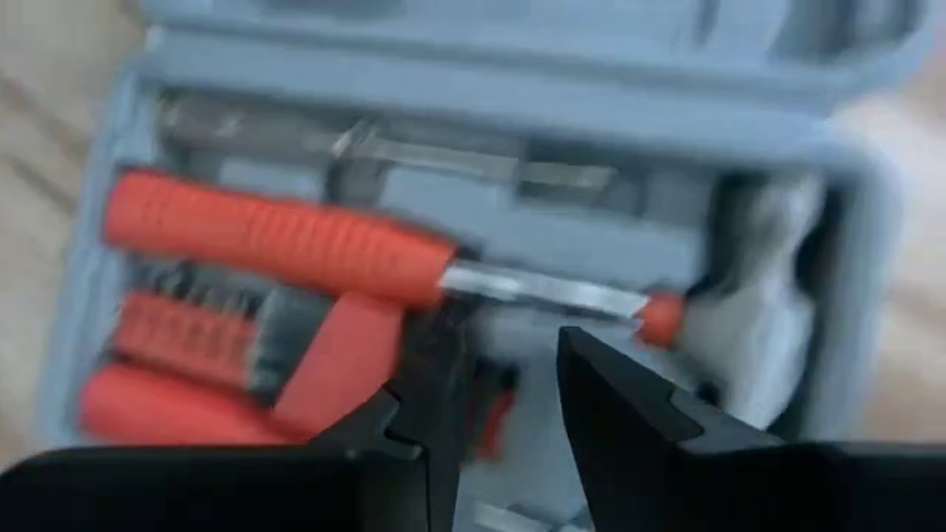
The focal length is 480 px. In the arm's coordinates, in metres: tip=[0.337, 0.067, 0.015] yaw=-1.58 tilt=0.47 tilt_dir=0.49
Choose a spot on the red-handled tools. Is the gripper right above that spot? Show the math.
Red-handled tools: at (281, 243)
Going straight down, the gripper lands at: (523, 345)
Offset right in the picture ~ -0.062 m
Offset up in the picture ~ 0.025 m
Picture right, in the arm's axes = (cos(yaw), sin(yaw)) = (cos(-1.58), sin(-1.58)) = (-0.009, -1.000)
Picture up, in the arm's axes = (-sin(yaw), cos(yaw)) = (1.000, -0.009)
Move = offset right * picture right + offset up * picture up = -0.062 * (-0.009, -1.000) + 0.025 * (1.000, -0.009) = (0.026, 0.062) m
New position = tip + move = (0.337, 0.067) + (0.026, 0.062) = (0.363, 0.129) m
Distance to move = sqrt(0.026**2 + 0.062**2) = 0.067 m
Lined up (within 0.02 m)? 0.067 >= 0.02, so no
